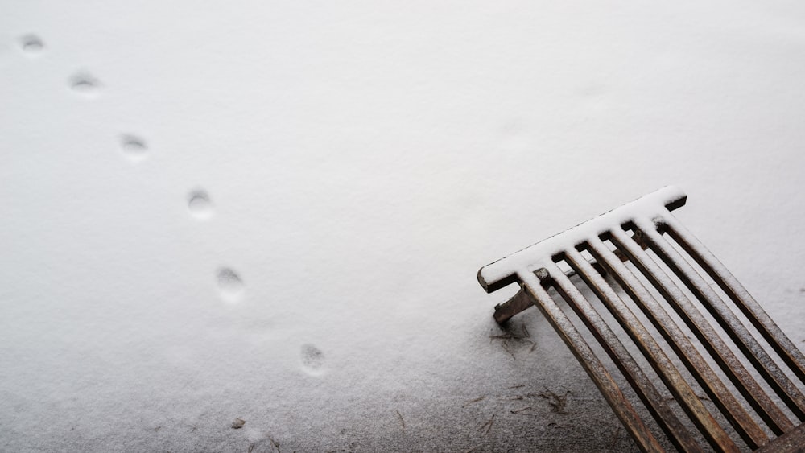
Input: Is the brown wooden plank near column 681, row 347 farther from the camera than the spot at column 796, row 195, or is it the other way around?
Output: The spot at column 796, row 195.
Input: Is the spot at column 72, row 119 farther from the camera than the spot at column 259, row 333, or is it the other way around?
Output: The spot at column 72, row 119.
Input: Can you tell how far the spot at column 753, row 252 is from the camera?
Output: Approx. 1.53 metres.
Input: What is the direct line distance between the spot at column 796, row 195 and the brown wooden plank near column 681, row 347?
Output: Approx. 0.72 metres.
Input: Judging from the image, how far is the spot at column 72, row 119 from the spot at column 259, row 333?
Output: Approx. 0.75 metres.
